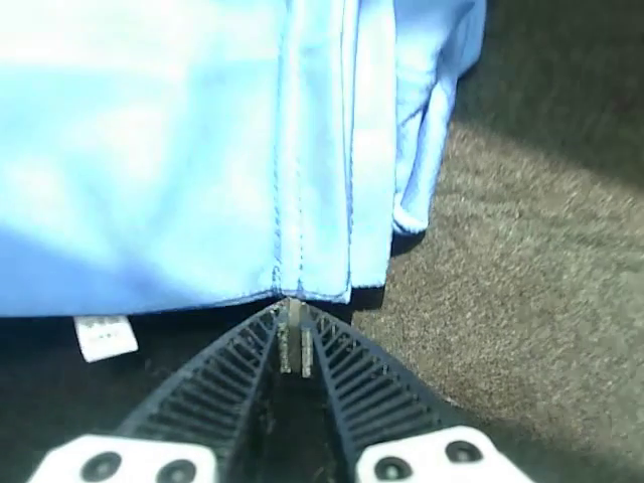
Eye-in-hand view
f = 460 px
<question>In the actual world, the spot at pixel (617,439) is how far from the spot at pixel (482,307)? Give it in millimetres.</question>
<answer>~59 millimetres</answer>
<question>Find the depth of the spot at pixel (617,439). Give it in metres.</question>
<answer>~0.140 metres</answer>
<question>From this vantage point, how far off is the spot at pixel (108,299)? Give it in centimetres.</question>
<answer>~12.4 centimetres</answer>
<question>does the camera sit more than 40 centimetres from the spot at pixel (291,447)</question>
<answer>no</answer>
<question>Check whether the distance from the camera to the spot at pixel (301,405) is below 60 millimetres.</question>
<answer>no</answer>
